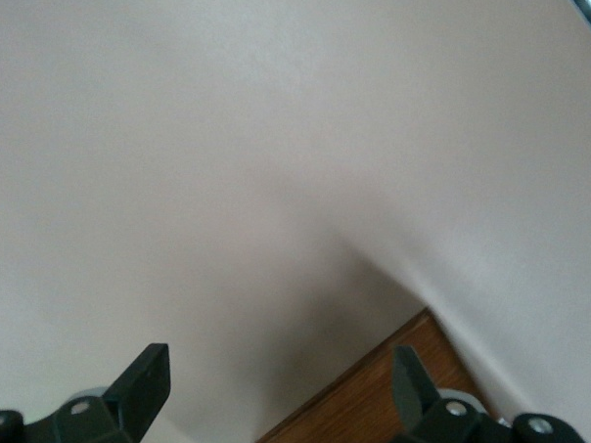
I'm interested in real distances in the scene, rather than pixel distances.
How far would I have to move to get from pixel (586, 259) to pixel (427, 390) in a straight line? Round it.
approximately 51 centimeters
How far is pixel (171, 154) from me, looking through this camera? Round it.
approximately 49 centimeters
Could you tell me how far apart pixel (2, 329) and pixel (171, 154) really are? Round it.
approximately 37 centimeters
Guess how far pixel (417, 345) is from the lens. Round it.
approximately 48 centimeters
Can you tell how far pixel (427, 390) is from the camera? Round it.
approximately 11 centimeters
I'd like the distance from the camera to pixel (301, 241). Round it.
approximately 50 centimeters
